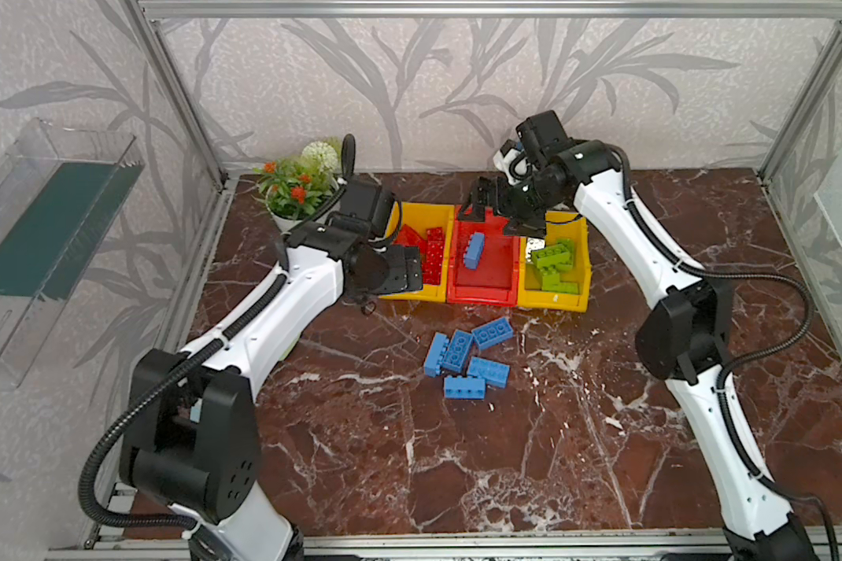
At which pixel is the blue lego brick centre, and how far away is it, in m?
(496, 374), 0.932 m
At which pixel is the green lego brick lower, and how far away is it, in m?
(554, 260), 1.043 m
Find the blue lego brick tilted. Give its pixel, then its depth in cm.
(453, 356), 94.4 cm
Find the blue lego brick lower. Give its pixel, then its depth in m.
(464, 387), 0.906 m
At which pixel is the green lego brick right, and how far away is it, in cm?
(552, 282), 102.8 cm
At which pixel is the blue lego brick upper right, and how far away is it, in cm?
(490, 335), 96.6 cm
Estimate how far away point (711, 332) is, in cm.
67.7
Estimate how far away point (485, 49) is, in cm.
105.3
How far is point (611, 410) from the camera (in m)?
0.909
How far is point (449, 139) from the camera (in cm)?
119.2
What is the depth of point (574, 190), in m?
0.735
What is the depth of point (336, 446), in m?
0.873
